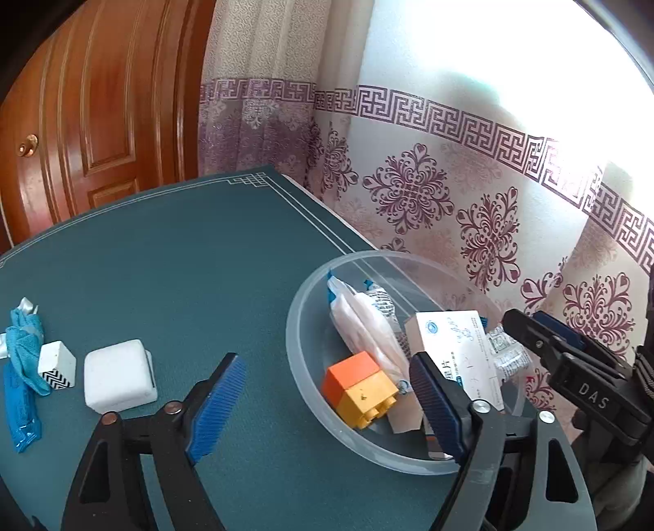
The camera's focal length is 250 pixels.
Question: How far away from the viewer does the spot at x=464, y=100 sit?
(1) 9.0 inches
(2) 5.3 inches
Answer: (1)

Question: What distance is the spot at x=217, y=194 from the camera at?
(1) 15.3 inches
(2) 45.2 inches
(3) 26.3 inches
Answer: (1)

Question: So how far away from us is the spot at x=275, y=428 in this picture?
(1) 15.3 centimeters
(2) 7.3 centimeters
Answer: (1)

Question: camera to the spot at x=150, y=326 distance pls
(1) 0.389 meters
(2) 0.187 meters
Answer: (2)

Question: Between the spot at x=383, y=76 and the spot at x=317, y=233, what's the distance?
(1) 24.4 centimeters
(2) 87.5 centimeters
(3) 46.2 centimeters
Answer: (1)

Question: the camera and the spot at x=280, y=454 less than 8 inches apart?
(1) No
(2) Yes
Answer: (2)

